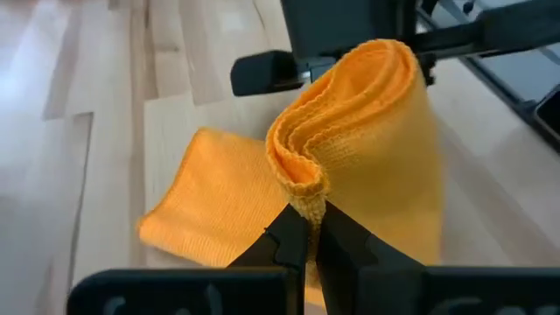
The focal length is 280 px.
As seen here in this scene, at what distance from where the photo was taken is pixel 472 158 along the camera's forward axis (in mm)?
226

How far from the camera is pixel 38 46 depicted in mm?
313

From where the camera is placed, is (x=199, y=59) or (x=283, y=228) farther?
(x=199, y=59)

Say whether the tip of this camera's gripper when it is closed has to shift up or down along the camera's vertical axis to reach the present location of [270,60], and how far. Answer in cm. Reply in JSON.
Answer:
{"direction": "up", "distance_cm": 8.8}

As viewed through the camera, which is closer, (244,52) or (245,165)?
(245,165)

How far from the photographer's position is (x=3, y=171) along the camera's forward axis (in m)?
0.22

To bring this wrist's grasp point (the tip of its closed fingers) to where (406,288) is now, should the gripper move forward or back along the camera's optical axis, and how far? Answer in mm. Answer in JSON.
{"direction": "back", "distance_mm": 70}

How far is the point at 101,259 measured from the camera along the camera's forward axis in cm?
17.9

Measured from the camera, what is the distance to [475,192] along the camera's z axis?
0.21 meters

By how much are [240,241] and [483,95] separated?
263 millimetres

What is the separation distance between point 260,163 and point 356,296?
159 millimetres

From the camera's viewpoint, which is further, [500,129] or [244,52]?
[244,52]

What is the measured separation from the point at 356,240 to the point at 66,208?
8.48 inches

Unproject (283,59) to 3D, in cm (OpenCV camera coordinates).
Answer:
(0.1, -7.2, 20.1)

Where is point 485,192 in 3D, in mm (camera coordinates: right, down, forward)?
(151, 23, 209)

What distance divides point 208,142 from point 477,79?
0.890 feet

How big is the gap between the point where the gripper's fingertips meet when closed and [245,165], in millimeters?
108

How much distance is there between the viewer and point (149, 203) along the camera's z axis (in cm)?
20.2

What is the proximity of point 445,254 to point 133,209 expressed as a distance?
0.701 ft

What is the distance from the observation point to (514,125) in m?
0.25

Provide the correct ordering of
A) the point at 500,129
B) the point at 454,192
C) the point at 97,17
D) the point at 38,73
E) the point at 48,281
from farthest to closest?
the point at 97,17
the point at 38,73
the point at 500,129
the point at 454,192
the point at 48,281

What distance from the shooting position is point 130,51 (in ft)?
1.01

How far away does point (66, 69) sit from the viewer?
290 mm

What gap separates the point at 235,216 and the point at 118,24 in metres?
0.30

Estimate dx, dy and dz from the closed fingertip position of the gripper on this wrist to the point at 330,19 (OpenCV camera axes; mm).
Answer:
(12, -83, 19)

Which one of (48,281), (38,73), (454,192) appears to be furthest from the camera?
(38,73)

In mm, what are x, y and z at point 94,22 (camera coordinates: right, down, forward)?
(-229, -169, 343)
